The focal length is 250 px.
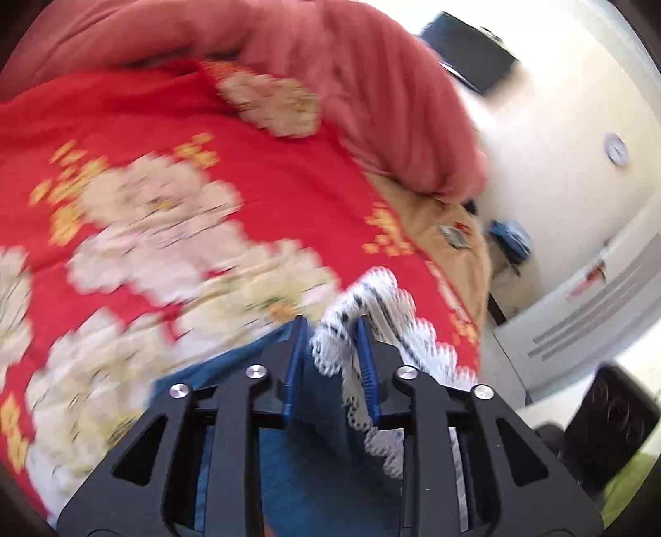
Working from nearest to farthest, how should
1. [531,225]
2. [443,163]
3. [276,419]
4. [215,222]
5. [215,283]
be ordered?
1. [276,419]
2. [215,283]
3. [215,222]
4. [443,163]
5. [531,225]

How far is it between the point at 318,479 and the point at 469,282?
47.5cm

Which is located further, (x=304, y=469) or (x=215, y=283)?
(x=215, y=283)

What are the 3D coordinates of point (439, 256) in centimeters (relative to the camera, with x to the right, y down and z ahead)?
(21.5, -1.5, 47.0)

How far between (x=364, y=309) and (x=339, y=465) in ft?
0.389

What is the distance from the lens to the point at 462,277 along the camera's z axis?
47.2 cm

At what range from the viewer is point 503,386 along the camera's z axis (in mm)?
1475

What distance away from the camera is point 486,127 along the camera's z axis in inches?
55.09

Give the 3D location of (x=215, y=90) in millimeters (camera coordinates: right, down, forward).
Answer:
(-164, -248, 275)

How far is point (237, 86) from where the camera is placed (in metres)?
0.283

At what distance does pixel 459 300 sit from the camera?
1.278 ft

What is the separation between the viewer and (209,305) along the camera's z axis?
0.168 m

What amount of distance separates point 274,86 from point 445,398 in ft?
1.251

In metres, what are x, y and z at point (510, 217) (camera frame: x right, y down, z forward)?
(1.321, -0.341, 1.500)

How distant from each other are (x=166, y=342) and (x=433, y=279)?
35.1 cm

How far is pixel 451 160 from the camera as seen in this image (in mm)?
448

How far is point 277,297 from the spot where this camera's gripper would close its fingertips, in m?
0.088

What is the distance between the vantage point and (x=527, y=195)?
53.72 inches

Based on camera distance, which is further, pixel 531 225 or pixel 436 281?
pixel 531 225

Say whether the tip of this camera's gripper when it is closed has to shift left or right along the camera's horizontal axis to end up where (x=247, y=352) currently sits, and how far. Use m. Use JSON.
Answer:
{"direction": "left", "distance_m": 0.052}

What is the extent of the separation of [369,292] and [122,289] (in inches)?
6.32

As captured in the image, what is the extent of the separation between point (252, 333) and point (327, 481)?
0.388 ft

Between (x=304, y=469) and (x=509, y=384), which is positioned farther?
(x=509, y=384)

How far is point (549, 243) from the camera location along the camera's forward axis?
4.399ft

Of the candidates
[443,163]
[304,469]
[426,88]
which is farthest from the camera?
[443,163]

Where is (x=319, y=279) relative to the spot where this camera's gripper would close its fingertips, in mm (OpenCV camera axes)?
(-9, -20, 116)

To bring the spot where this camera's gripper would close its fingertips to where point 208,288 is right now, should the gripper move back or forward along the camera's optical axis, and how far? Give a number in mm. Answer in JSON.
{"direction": "forward", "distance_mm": 44}
